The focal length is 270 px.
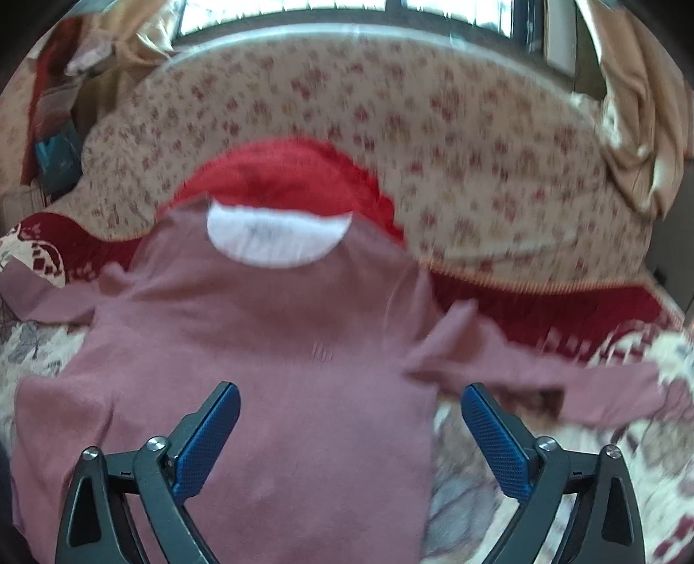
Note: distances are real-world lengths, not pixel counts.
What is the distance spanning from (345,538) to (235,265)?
0.888 feet

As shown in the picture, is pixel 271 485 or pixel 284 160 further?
pixel 284 160

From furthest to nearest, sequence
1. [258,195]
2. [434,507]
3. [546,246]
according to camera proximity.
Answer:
[546,246]
[258,195]
[434,507]

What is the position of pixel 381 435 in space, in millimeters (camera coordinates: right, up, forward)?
(27, -117, 184)

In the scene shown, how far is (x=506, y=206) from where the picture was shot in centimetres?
42.6

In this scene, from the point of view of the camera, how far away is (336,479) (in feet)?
0.489

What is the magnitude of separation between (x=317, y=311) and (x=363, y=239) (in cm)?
10.3

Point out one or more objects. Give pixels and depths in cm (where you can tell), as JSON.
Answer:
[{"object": "red frilled cushion", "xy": [292, 172], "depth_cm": 34.5}, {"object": "beige curtain", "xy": [646, 127]}, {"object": "mauve long-sleeved shirt", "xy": [265, 358], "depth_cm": 24.3}]

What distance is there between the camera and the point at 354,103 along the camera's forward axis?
0.423 metres

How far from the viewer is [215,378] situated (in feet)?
0.692

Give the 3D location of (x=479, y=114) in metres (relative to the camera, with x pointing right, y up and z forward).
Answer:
(0.242, 0.318, 0.395)

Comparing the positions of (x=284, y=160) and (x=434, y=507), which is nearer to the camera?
(x=434, y=507)

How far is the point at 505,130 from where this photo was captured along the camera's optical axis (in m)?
0.396

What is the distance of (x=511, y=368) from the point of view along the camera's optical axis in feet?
0.786

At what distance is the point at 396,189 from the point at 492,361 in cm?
30.6

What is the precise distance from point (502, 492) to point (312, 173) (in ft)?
1.347

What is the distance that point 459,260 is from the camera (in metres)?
0.406

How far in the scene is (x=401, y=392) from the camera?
0.225 m
